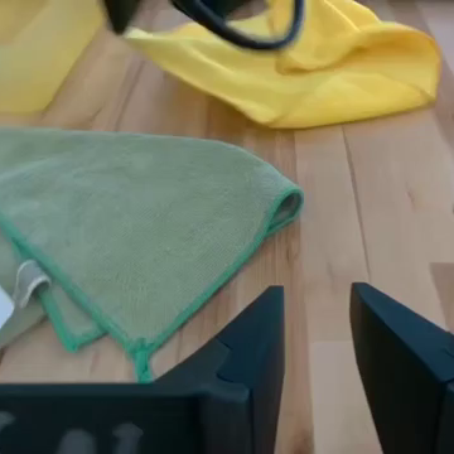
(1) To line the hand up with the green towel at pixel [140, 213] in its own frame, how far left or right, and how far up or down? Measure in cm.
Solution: 11 cm left; 3 cm down
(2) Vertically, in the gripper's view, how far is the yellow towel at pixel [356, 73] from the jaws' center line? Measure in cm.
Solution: 7 cm up
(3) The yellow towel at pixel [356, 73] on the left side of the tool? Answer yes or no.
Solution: No
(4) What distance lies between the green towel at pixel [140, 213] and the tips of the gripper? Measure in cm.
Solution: Approx. 21 cm
